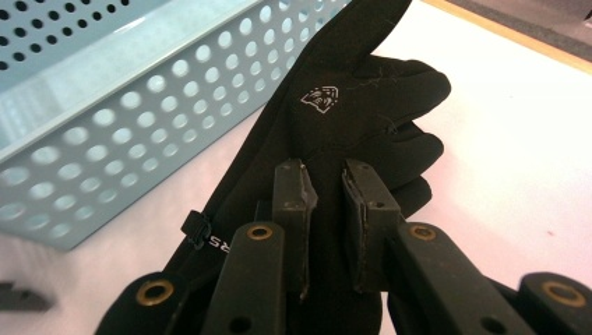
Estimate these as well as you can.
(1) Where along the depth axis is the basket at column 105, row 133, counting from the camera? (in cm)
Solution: 15.0 centimetres
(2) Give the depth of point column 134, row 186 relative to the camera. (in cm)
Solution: 18.7 centimetres
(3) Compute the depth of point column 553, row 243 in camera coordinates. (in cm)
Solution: 15.9 centimetres
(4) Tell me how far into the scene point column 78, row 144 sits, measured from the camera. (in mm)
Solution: 144 millimetres
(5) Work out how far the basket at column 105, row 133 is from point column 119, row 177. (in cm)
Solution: 3.4 centimetres
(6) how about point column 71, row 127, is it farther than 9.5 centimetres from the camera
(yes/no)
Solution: Yes
